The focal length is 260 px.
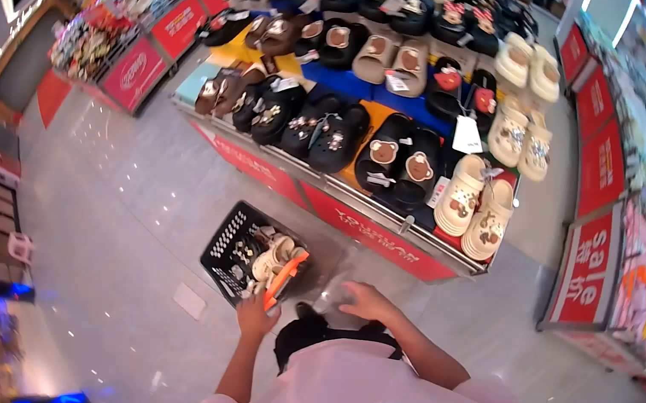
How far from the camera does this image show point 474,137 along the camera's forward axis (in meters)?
0.622

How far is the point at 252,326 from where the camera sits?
0.578m

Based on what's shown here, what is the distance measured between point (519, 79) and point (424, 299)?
1302mm

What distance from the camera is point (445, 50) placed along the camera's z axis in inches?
28.89

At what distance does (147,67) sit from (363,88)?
2734mm

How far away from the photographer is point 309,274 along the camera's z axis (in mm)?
1588

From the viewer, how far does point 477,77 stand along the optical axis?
0.681 meters

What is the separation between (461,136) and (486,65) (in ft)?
1.079

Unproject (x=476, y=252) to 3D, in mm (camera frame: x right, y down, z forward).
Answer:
(422, 135, 622)

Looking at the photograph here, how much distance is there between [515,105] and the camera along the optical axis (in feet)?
2.026

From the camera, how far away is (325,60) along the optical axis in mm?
744

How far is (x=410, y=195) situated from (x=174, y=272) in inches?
66.17

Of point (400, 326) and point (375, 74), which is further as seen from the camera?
point (375, 74)

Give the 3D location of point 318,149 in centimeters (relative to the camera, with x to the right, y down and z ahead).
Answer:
(-1.2, -15.0, 74.3)

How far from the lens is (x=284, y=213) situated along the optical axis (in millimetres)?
1831

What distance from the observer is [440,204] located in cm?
67.1

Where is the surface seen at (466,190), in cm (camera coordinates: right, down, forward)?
(37.8, -3.4, 61.7)

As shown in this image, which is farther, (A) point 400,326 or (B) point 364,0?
(B) point 364,0

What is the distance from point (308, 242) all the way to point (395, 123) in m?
1.150

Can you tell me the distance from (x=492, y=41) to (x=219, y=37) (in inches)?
39.09
